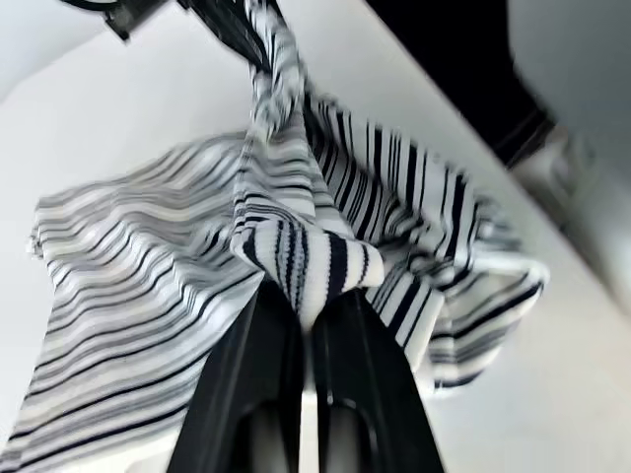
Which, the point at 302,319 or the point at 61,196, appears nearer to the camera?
the point at 302,319

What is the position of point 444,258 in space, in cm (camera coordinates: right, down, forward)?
(5.6, 0.2, 13.1)

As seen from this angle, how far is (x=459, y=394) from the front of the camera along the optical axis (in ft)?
0.382

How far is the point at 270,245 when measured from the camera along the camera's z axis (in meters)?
0.070

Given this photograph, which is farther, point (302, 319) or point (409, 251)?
point (409, 251)

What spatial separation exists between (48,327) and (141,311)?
2.84 inches

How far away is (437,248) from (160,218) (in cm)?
18.1

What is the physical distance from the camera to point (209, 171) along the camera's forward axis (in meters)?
0.219

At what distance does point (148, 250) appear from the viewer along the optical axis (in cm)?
19.1

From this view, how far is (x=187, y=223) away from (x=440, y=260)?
0.158m

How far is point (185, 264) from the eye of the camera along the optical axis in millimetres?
175

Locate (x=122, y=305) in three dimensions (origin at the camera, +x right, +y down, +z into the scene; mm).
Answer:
(-116, 31, 178)

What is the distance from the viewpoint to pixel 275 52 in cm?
14.6

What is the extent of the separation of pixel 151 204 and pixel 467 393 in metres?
0.225

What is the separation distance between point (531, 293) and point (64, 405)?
235 mm

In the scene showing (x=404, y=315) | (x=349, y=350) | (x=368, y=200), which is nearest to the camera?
(x=349, y=350)

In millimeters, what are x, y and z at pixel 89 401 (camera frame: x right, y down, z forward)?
(-120, 78, 157)

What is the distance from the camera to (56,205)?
0.865ft

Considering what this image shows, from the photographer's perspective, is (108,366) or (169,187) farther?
(169,187)

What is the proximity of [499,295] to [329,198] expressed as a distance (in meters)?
0.082

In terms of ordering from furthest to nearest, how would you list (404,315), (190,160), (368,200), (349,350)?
(190,160)
(368,200)
(404,315)
(349,350)

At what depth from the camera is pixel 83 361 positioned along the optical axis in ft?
0.538

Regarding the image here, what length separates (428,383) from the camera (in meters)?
0.118
